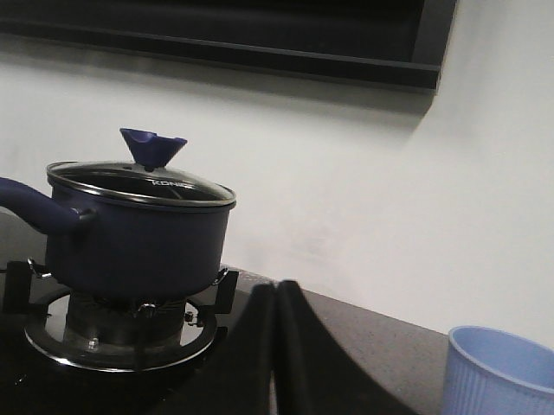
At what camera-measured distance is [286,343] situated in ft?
0.27

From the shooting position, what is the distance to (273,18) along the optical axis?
1.831ft

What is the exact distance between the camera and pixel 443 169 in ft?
1.81

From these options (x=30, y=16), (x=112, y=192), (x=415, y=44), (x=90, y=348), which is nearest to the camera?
(x=112, y=192)

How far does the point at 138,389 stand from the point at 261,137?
0.39 m

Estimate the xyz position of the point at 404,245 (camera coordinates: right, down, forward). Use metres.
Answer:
(0.174, 0.064, 0.573)

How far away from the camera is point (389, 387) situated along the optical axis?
0.41 meters

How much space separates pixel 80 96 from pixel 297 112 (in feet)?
1.25

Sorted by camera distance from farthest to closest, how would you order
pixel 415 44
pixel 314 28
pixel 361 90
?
1. pixel 361 90
2. pixel 314 28
3. pixel 415 44

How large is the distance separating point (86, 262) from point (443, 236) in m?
0.43

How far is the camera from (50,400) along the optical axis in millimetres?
298

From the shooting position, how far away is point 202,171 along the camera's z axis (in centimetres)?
66.4

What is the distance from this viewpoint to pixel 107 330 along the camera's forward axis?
1.213 feet

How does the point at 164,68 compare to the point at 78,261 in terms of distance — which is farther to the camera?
the point at 164,68

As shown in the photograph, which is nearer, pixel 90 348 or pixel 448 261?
pixel 90 348

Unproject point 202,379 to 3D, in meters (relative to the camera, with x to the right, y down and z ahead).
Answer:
(-0.011, 0.027, 0.064)

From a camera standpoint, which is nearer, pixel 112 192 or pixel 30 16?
pixel 112 192

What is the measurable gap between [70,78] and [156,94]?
172 mm

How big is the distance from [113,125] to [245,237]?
0.29 metres

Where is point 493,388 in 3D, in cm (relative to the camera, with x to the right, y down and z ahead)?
(12.5, 10.9, 24.5)

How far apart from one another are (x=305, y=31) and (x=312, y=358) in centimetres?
53.1

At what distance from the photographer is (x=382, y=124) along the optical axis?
0.57 metres

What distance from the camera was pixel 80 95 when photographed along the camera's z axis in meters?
0.73
